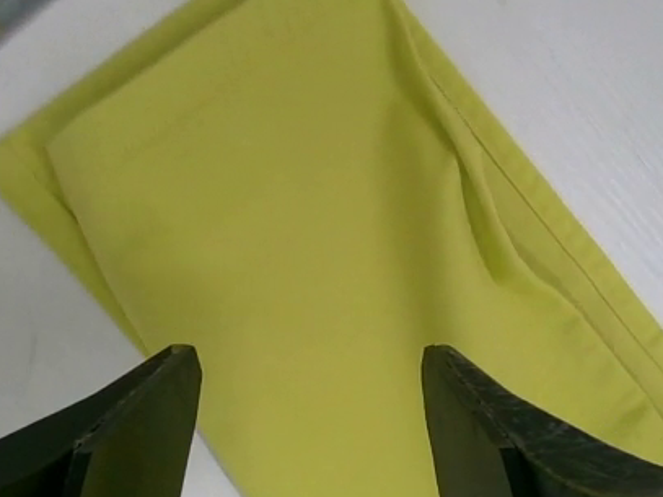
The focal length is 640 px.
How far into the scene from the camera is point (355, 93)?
0.28 m

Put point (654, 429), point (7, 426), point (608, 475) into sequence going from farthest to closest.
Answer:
1. point (654, 429)
2. point (7, 426)
3. point (608, 475)

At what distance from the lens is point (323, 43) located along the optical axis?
276mm

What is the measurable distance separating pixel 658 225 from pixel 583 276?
0.154 feet

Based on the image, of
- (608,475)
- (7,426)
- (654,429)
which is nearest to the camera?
(608,475)

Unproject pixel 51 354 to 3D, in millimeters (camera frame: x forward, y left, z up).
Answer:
(256, 114, -43)

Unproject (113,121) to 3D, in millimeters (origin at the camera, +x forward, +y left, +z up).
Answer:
(259, 88, 51)

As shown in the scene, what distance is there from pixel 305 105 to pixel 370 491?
0.547 feet

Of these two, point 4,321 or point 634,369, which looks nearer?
point 4,321

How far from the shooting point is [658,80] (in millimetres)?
304

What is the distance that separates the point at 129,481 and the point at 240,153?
187mm

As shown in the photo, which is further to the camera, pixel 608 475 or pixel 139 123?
pixel 139 123

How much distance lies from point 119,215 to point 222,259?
45 millimetres

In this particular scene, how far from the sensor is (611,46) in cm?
30.1

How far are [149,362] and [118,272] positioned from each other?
0.14 m

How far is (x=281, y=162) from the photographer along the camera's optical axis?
0.27m

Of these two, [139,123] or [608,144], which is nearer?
[139,123]

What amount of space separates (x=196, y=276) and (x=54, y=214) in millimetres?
62

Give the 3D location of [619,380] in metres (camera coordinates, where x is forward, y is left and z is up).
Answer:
(0.288, -0.132, -0.060)

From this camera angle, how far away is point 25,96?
0.856 ft

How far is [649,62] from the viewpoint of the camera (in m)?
0.30

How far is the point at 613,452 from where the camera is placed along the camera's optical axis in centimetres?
8.2

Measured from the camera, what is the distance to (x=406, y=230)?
0.905 feet
